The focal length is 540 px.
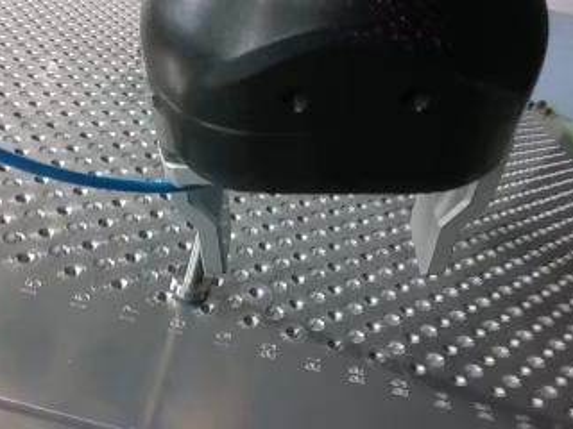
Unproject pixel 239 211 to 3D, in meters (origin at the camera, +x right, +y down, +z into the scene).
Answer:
(-0.028, -0.002, 0.315)

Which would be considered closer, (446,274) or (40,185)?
(40,185)

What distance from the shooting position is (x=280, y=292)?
266 mm

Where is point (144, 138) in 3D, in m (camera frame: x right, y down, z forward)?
(-0.092, -0.049, 0.354)

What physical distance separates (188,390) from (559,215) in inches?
15.03

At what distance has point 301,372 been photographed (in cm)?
22.6

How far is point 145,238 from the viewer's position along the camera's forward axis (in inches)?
10.58

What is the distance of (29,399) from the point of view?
17.9cm

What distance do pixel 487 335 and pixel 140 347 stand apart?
18.2 cm

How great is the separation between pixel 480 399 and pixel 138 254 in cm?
17.2

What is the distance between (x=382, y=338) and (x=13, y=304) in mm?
162

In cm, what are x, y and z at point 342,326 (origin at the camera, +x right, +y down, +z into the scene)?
(2.7, 5.4, 25.9)

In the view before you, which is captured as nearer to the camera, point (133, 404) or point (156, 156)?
point (133, 404)

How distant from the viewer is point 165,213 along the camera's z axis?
0.291 m

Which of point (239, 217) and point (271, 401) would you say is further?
point (239, 217)

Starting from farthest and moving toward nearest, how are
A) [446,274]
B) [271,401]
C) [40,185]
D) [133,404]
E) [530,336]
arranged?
[446,274], [530,336], [40,185], [271,401], [133,404]

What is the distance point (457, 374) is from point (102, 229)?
0.183 m

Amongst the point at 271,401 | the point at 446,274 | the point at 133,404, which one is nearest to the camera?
the point at 133,404

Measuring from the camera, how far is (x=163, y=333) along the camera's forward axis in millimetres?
221

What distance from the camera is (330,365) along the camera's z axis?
9.27 inches

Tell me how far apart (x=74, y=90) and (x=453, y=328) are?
0.293m

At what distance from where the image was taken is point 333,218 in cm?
34.1

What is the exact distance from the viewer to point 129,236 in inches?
10.45
